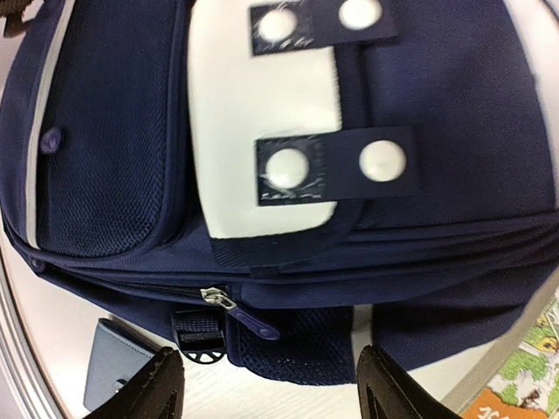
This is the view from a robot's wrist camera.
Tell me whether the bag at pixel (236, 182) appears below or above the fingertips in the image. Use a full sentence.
The bag at pixel (236, 182) appears above the fingertips in the image.
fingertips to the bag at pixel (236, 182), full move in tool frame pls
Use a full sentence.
The hand-frame displacement from the fingertips to the bag at pixel (236, 182) is 1.5 cm left, 5.0 cm up and 3.7 cm forward.
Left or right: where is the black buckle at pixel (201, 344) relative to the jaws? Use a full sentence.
The lateral correction needed for the black buckle at pixel (201, 344) is to the left.
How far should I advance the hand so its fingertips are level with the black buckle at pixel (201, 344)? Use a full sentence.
Measured along the approach axis, the fingertips are short of the black buckle at pixel (201, 344) by 4.0 cm.
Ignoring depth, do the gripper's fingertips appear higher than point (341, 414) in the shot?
Yes.
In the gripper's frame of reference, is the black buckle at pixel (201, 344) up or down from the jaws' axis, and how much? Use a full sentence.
The gripper's vertical error to the black buckle at pixel (201, 344), expressed in its own frame, is 4.3 cm down.
